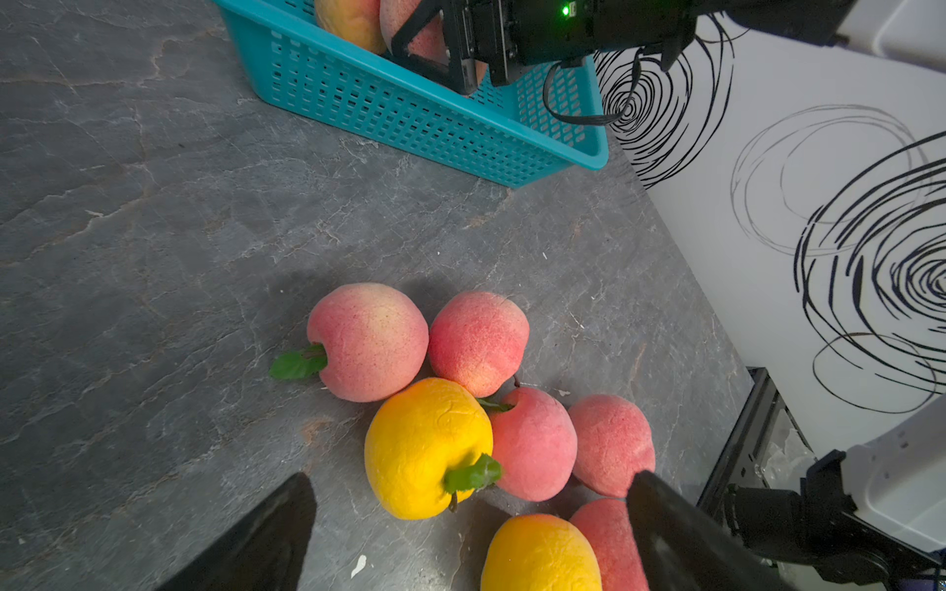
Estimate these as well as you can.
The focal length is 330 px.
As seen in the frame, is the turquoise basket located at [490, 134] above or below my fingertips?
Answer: The turquoise basket located at [490, 134] appears above the fingertips in the frame.
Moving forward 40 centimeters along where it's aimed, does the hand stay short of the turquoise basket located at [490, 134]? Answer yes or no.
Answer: no
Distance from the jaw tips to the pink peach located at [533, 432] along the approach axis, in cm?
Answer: Approximately 10.1 centimeters.
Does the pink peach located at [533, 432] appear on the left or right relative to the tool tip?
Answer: Right for the pink peach located at [533, 432].
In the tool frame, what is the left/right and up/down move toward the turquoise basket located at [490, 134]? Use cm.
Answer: Move the gripper 1.8 centimeters to the right and 7.8 centimeters up.
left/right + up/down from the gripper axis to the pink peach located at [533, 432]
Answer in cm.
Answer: The sideways and vertical offset from the gripper's axis to the pink peach located at [533, 432] is 4.4 centimeters to the right and 9.1 centimeters down.
